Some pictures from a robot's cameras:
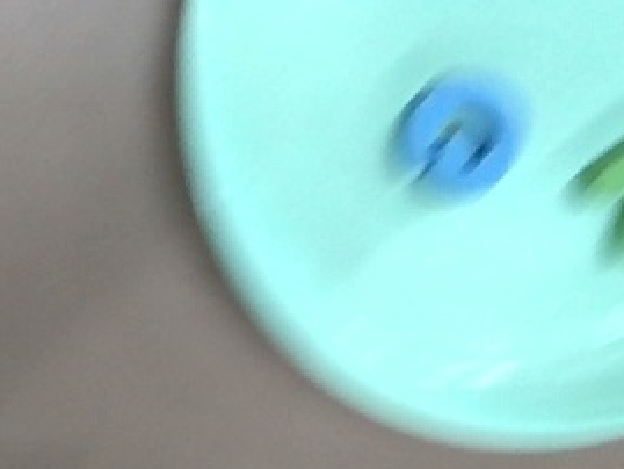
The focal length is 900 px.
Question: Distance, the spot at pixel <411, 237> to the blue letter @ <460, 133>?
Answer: Straight line: 31 mm.

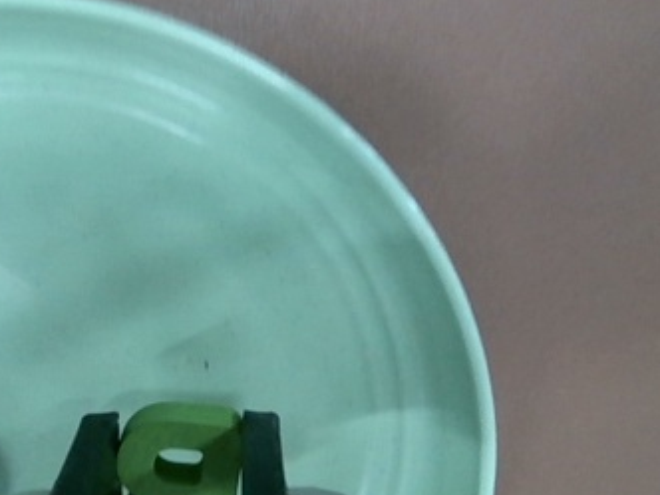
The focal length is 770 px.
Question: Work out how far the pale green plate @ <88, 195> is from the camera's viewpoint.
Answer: The camera is 162 mm from the pale green plate @ <88, 195>.

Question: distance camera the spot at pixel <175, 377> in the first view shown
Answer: Around 249 mm.

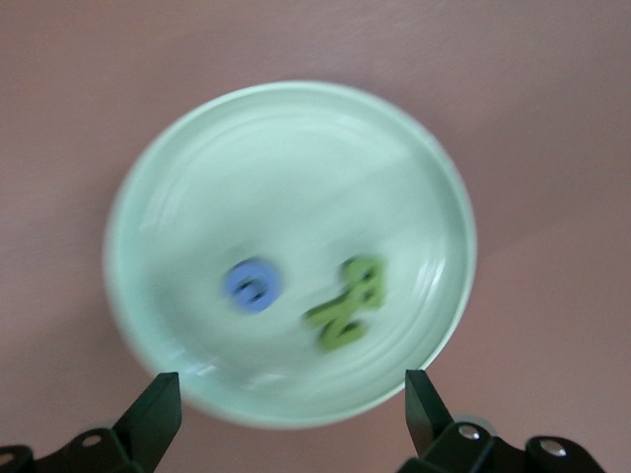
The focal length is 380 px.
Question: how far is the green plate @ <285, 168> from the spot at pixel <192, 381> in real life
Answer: The distance is about 138 mm.

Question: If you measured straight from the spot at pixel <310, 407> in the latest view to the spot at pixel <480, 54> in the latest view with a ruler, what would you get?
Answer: Roughly 233 mm in a straight line.

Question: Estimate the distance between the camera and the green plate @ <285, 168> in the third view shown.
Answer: That's 215 mm.

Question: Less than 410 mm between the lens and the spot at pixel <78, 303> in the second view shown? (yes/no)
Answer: yes

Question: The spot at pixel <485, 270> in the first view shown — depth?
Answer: The depth is 261 mm.

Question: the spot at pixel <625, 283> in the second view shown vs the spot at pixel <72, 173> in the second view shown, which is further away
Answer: It's the spot at pixel <625, 283> in the second view shown.

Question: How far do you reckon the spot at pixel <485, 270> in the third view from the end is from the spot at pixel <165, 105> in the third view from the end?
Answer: 101 mm

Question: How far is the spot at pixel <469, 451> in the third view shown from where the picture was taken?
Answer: Estimated at 96 mm.

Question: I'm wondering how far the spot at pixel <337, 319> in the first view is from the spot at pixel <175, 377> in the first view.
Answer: roughly 49 mm

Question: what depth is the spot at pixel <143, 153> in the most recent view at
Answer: It's 210 mm away.

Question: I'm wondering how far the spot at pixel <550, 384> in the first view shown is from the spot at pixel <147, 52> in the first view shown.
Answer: ~143 mm

